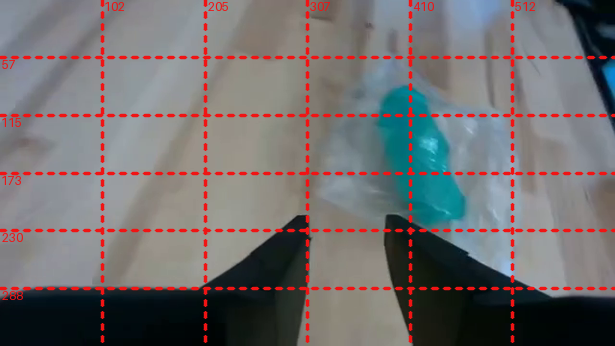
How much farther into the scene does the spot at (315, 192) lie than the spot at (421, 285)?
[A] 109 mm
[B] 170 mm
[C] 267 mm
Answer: [B] 170 mm
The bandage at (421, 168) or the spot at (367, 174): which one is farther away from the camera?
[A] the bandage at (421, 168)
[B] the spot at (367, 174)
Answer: [B] the spot at (367, 174)
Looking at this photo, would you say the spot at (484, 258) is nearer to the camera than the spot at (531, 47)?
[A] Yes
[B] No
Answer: [A] Yes
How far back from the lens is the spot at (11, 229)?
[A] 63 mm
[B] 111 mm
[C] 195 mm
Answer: [C] 195 mm
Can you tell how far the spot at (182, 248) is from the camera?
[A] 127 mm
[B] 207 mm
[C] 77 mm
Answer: [B] 207 mm
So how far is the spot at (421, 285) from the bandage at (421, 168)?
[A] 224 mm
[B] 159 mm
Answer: [B] 159 mm
